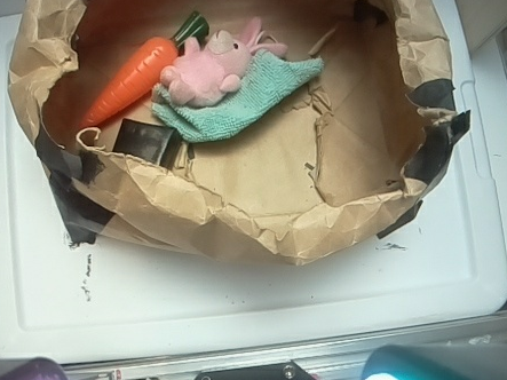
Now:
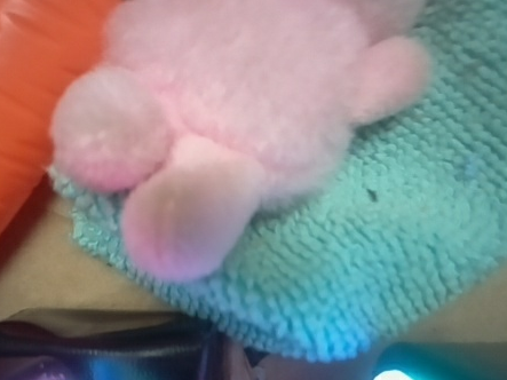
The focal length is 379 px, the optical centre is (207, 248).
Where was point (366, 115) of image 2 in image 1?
[223, 88]
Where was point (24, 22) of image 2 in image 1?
[157, 55]
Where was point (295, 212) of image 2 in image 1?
[203, 105]
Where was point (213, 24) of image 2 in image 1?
[193, 64]
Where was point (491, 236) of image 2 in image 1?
[244, 117]
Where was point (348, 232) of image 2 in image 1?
[213, 112]
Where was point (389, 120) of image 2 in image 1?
[231, 93]
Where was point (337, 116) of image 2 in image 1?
[215, 86]
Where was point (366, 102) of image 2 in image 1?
[223, 85]
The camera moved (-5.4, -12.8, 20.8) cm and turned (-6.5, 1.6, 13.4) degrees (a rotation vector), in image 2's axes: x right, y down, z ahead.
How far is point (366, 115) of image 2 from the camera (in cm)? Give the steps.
In image 1: (223, 88)
Lens distortion: small
Corrected for the turn = (223, 88) rotated by (6.5, -1.6, -13.4) degrees = (168, 37)
Shift in x = 168 − 366 = -198 px
Pixels from centre = 168 − 207 = -39 px
Depth = (focal length × move right − pixels from centre × move ahead) / shift = (379 × (-5.4) − (-39) × 20.8) / (-198) = (-2046.6 − (-811.2)) / (-198) = -1235.4 / (-198) = 6.2 cm
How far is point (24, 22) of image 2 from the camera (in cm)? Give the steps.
In image 1: (157, 55)
Lens distortion: too large to triangulate
Depth by eye ≈ 5.7 cm
